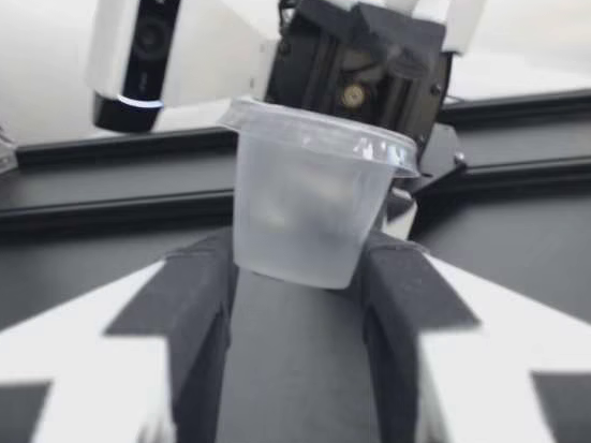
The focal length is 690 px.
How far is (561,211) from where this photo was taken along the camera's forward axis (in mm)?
537

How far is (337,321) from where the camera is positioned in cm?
45.6

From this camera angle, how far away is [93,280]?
548 mm

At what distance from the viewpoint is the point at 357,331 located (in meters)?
0.443

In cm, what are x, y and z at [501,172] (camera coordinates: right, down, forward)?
(17.6, -4.2, 58.4)

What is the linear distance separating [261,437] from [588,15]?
2.151 feet

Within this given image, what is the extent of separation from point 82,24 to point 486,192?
539 mm

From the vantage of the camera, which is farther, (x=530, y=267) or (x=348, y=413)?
(x=530, y=267)

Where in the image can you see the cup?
(311, 210)

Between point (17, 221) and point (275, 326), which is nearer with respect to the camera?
point (275, 326)

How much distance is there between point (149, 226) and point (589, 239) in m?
0.366

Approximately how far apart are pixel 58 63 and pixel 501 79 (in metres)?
0.546

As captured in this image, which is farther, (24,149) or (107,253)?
(24,149)

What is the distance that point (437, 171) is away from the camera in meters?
0.582

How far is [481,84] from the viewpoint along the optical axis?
826 millimetres

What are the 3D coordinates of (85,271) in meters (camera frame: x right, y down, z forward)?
(-0.171, 0.041, 0.562)

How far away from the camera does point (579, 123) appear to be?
68.1 cm

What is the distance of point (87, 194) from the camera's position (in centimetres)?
70.7
